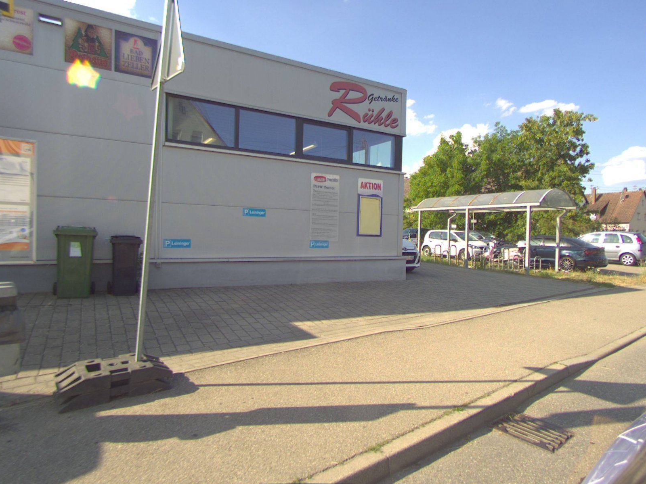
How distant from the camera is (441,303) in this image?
313 inches

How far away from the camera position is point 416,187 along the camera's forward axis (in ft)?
128

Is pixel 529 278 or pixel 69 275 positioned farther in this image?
pixel 529 278

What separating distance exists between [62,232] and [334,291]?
4770mm

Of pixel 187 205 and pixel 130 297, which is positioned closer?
pixel 130 297

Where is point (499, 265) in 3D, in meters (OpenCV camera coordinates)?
(6.51, 0.84, 15.08)

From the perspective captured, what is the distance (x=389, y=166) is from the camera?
33.0ft

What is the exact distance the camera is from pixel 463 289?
31.4 ft

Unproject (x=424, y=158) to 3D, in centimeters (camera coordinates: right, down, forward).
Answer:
(1061, -850, 4244)

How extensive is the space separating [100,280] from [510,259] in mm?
13079

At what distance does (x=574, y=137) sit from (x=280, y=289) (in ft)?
117

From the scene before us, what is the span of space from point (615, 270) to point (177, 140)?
17719mm

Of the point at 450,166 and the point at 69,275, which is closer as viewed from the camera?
the point at 69,275

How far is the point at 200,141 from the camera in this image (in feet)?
25.0

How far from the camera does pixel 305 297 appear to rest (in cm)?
724

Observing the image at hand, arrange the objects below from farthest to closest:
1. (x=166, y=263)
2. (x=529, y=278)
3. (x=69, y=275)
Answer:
1. (x=529, y=278)
2. (x=166, y=263)
3. (x=69, y=275)

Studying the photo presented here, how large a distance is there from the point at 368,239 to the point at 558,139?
31.1 m

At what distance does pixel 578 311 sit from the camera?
7702mm

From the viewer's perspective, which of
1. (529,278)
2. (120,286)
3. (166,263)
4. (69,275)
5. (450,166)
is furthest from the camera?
(450,166)

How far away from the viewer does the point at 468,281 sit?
10.7 meters

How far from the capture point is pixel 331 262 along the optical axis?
30.0ft

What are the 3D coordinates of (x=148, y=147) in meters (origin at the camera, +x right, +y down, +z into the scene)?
(-3.17, -1.65, 7.15)

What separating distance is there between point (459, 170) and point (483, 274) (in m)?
26.1
